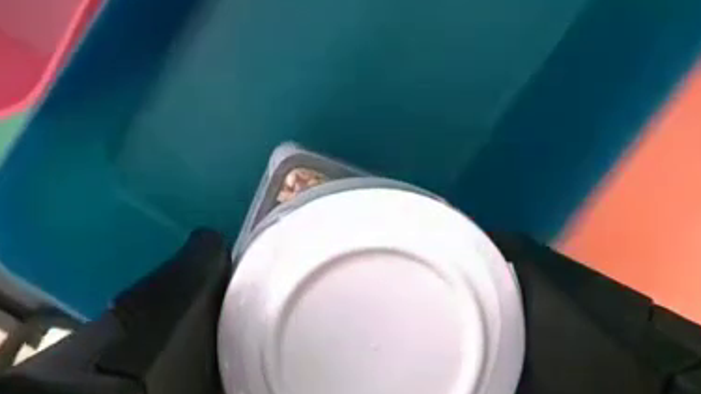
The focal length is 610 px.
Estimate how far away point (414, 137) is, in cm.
21.3
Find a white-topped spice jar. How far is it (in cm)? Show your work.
Position in the image: (372, 327)
Edges: (226, 287), (515, 388)
Size in pixels = √((515 − 226)² + (388 − 287)²) = 306 px
True size ≈ 4.4 cm
Distance = focal length × true size ÷ size in pixels = 610 × 4.4 ÷ 306 = 8.8 cm
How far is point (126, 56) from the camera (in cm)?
17.9
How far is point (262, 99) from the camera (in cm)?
20.8
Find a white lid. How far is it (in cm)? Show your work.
Position in the image: (372, 262)
Edges: (226, 287), (515, 389)
Size in pixels = √((515 − 226)² + (389 − 287)²) = 306 px
True size ≈ 4.4 cm
Distance = focal length × true size ÷ size in pixels = 610 × 4.4 ÷ 306 = 8.8 cm
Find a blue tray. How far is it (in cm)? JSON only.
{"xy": [483, 19], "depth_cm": 20.5}
